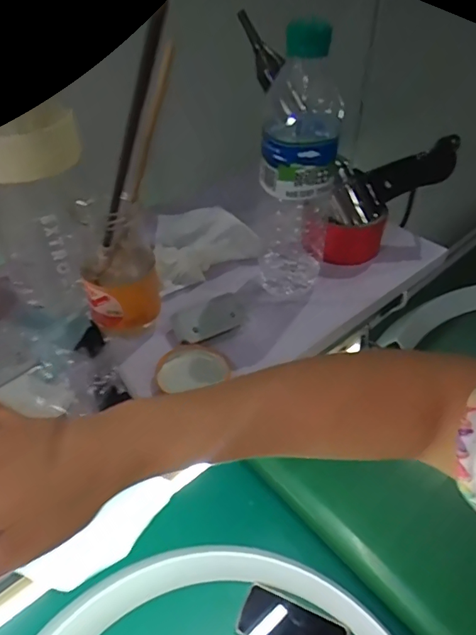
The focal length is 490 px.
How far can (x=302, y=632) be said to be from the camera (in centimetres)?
74.0

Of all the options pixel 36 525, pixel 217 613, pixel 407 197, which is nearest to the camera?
pixel 36 525

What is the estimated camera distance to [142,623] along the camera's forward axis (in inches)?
28.92

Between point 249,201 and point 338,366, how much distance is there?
277 mm

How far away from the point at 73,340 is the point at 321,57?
0.288 meters

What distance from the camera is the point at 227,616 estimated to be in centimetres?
74.7

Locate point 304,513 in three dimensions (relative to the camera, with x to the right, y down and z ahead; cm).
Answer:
(11.2, 33.2, 83.1)

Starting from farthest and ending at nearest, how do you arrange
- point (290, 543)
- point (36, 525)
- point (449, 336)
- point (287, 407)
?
point (449, 336) → point (290, 543) → point (287, 407) → point (36, 525)

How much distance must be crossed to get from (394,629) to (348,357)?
2.007 ft

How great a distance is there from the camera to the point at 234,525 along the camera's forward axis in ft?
2.914

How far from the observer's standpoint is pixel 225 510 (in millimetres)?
895

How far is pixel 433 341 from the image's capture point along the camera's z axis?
1.394 meters

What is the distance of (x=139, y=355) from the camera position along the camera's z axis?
1.340ft

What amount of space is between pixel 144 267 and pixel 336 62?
0.625 metres

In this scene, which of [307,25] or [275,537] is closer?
[307,25]

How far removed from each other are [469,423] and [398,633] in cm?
61.9

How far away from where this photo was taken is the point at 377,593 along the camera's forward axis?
0.757 m

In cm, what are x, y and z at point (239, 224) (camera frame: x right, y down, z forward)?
(0.1, -10.1, 52.9)

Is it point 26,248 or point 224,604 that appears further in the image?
point 224,604

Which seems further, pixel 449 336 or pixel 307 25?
pixel 449 336

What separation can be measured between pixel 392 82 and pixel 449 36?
0.624ft

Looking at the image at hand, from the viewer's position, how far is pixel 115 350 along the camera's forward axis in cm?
41.1

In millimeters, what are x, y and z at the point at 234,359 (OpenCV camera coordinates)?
(-3, 35, 412)
